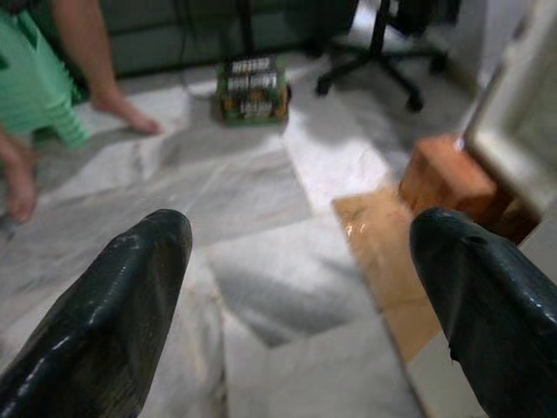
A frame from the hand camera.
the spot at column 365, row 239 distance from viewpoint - 95.4 cm
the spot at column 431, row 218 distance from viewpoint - 9.3 cm
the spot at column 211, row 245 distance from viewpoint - 96.0 cm
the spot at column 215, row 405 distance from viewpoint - 72.7 cm
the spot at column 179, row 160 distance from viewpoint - 117.3 cm
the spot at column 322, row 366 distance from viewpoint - 76.5 cm
